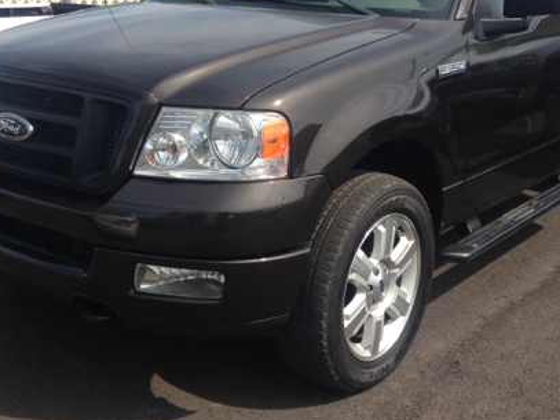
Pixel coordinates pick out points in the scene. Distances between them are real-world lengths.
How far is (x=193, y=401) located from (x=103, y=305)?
23.7 inches

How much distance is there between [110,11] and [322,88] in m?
1.46

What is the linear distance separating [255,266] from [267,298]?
0.13 m

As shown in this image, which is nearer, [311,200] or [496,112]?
[311,200]

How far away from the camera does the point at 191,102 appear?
2500 mm

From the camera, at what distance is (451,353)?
3405 millimetres

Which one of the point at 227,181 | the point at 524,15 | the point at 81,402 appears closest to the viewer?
the point at 227,181

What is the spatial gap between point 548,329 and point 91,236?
2187 millimetres

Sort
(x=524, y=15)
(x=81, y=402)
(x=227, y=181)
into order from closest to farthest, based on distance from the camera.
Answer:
(x=227, y=181), (x=81, y=402), (x=524, y=15)

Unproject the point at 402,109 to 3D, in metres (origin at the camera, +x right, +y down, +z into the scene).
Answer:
(0.45, -0.37, 2.91)

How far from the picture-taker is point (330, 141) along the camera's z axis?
8.65 ft

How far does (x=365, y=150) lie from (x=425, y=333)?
115 centimetres

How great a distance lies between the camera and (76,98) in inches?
104

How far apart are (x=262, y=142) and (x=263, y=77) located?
26cm

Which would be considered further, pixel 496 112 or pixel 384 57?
pixel 496 112

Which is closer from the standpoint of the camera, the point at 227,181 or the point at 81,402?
the point at 227,181

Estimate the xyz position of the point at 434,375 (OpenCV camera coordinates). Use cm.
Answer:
(61, 66, 322)

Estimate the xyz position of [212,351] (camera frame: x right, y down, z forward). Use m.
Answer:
(-0.28, 0.59, 3.35)

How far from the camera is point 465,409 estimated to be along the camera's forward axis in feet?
9.71

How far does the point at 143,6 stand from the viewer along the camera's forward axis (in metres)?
3.77

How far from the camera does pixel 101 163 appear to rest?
100 inches

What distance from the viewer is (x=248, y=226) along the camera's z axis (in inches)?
95.5

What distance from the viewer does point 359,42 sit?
3.00 m
